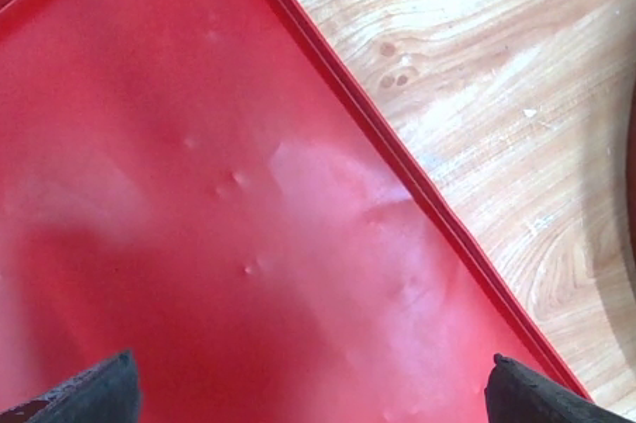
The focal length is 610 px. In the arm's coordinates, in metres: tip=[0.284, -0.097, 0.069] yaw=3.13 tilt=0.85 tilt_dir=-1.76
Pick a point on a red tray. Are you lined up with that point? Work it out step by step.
Red tray: at (121, 179)
Spot straight below the gripper: (276, 337)
Gap right in the picture ≈ -0.050 m
Gap up in the picture ≈ 0.051 m
Picture right, in the arm's axes = (cos(yaw), sin(yaw)) = (cos(3.13), sin(3.13)) = (-1.000, 0.012)
Picture up, in the arm's axes = (-sin(yaw), cos(yaw)) = (-0.012, -1.000)
Move = gap right × picture right + gap up × picture up = -0.050 × (-1.000, 0.012) + 0.051 × (-0.012, -1.000) = (0.049, -0.052) m
Target = tip + move = (0.284, -0.097) + (0.049, -0.052) = (0.333, -0.149) m
Distance to move = √(0.049² + (-0.052)²) = 0.071 m
Lined up (within 0.02 m)? 0.071 ≥ 0.02, so no
